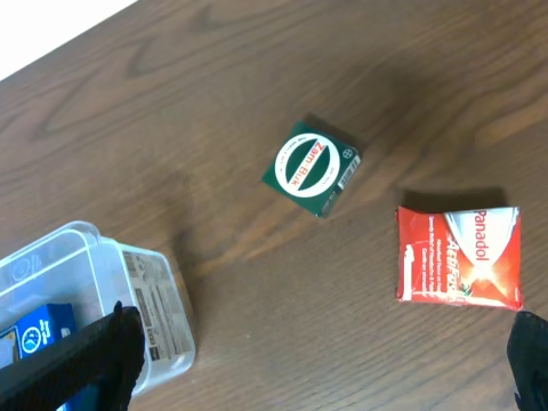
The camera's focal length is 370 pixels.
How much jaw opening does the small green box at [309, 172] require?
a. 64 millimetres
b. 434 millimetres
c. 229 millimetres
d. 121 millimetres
a.
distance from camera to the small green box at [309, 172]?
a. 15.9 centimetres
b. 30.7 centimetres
b.
